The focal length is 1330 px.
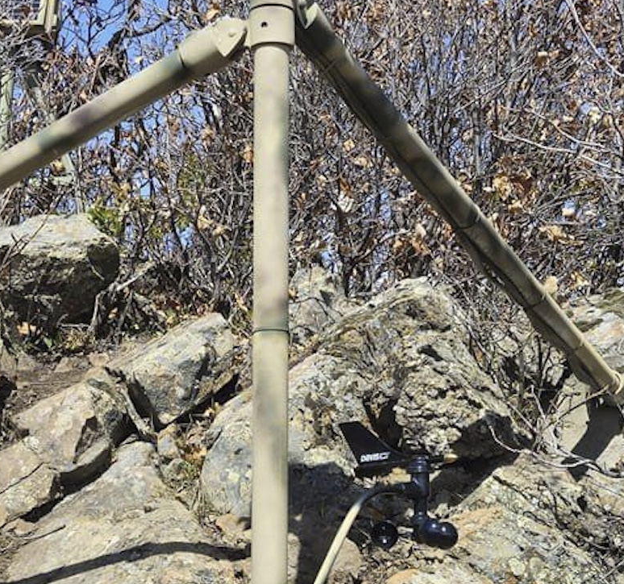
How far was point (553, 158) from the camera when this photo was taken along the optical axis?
7.82 meters

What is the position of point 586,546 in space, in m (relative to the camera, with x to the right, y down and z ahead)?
(1.04, 0.97, 5.15)

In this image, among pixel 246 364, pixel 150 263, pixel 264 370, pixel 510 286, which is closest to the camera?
pixel 264 370

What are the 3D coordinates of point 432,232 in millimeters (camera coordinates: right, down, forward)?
(676, -338, 7478)

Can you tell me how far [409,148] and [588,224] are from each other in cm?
380

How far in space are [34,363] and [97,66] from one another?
2.70 meters

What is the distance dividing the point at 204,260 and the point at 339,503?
8.83ft

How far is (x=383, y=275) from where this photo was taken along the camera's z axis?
773cm

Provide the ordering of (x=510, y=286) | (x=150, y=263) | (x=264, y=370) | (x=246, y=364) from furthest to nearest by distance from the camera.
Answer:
(x=150, y=263) > (x=246, y=364) > (x=510, y=286) > (x=264, y=370)

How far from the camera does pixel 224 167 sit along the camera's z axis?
779 centimetres

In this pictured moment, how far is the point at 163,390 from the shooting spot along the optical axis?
572 centimetres

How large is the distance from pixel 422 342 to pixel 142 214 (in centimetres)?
267

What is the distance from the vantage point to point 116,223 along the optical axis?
7.44 metres

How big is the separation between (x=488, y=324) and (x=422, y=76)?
2.05 meters

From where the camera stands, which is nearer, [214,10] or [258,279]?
[258,279]

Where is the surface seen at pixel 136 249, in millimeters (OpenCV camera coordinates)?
(-983, -241, 7411)

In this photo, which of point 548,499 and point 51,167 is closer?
point 548,499

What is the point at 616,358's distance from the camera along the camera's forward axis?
6066mm

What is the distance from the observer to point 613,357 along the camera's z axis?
6073 mm

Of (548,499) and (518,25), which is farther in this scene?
(518,25)

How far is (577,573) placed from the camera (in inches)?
194

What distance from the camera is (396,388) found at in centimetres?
526

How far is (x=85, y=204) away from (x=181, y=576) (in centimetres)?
395
